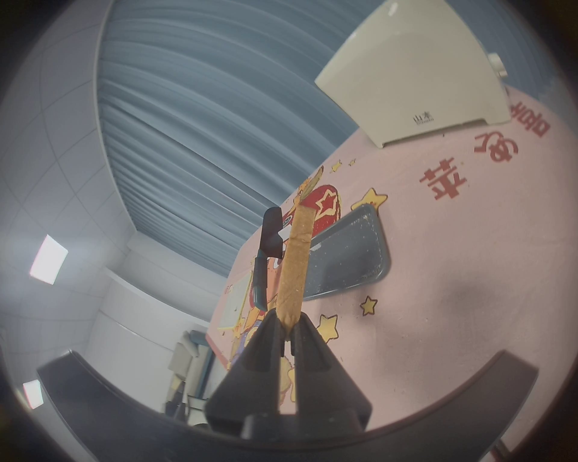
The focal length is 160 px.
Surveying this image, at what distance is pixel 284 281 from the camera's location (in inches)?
3.23

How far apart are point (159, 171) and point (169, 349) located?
3.761 metres

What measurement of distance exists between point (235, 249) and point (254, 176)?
137.9cm

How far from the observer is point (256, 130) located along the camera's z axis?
0.849 m

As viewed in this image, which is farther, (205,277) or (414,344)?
(205,277)

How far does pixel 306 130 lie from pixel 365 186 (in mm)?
762

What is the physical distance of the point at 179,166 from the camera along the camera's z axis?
1172mm

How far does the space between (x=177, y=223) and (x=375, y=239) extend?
8.368 ft

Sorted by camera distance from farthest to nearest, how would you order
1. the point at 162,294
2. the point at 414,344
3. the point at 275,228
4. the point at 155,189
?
the point at 162,294, the point at 155,189, the point at 275,228, the point at 414,344

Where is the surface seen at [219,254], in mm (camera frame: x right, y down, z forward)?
(-1181, 417, 2530)

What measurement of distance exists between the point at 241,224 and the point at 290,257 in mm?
1664

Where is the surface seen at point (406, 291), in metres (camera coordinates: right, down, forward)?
(0.103, 0.054, 0.111)

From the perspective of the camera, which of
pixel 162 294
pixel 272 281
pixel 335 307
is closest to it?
pixel 335 307

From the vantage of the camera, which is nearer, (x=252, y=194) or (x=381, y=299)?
(x=381, y=299)

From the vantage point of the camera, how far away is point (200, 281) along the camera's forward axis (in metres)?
3.340

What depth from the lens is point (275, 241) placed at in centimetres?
37.6

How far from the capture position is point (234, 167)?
42.52 inches

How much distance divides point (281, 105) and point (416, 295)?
957mm

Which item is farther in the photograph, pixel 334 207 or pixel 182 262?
pixel 182 262

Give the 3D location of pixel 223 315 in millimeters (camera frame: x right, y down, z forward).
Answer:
(-269, 348, 563)

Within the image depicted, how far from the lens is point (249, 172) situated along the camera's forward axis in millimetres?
1119

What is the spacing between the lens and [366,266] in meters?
0.156

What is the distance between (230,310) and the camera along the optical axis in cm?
51.4
